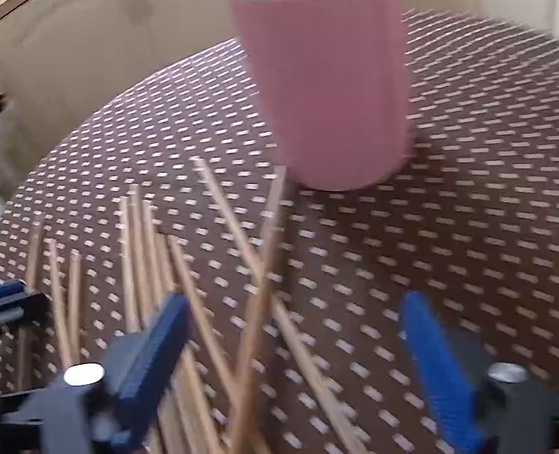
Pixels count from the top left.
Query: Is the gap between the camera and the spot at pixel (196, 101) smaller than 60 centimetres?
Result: Yes
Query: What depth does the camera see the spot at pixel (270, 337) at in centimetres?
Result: 16.7 centimetres
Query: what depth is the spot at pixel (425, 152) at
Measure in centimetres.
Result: 21.1 centimetres
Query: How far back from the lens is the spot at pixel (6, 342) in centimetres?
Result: 19.0 centimetres
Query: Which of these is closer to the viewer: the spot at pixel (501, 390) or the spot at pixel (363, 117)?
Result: The spot at pixel (501, 390)
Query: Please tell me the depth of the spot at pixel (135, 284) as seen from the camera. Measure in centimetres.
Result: 19.6 centimetres
